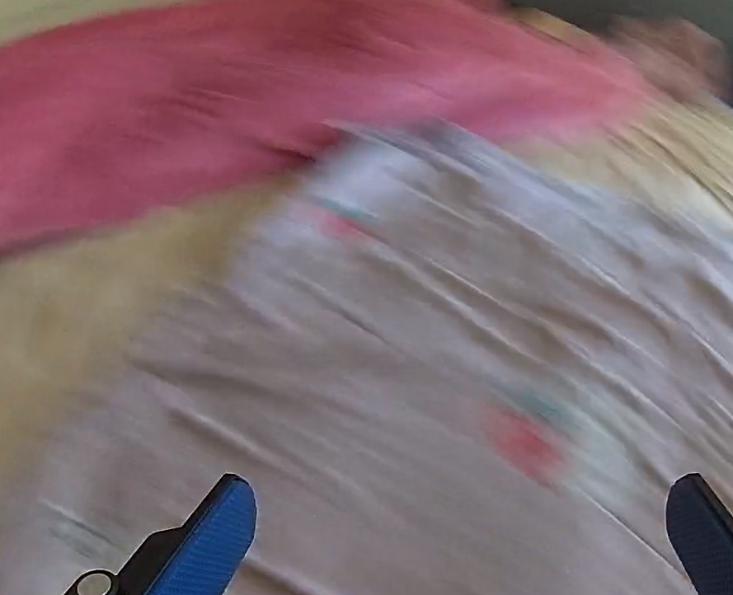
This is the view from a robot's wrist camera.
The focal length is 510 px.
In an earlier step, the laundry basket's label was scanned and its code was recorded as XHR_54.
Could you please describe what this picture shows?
It is a motion-blurred view of a pale, wrinkled fabric with red and green marks and a deeper pink cloth on a tan surface, with gripper fingers at the bottom edge.

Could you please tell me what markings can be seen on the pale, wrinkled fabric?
It has blurry red spots with touches of green beside them.

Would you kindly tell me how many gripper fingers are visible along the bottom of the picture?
There are two gripper fingers visible.

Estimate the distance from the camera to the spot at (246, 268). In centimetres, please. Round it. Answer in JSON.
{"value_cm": 47}

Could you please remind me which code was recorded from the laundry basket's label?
The recorded code was XHR_54.

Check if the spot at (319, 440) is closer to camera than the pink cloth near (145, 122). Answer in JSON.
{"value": true}

